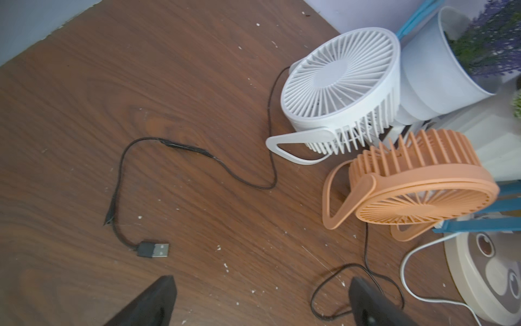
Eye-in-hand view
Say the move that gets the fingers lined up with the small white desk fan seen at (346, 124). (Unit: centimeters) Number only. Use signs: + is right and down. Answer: (9.5, -4.3)
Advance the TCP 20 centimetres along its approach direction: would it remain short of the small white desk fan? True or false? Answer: False.
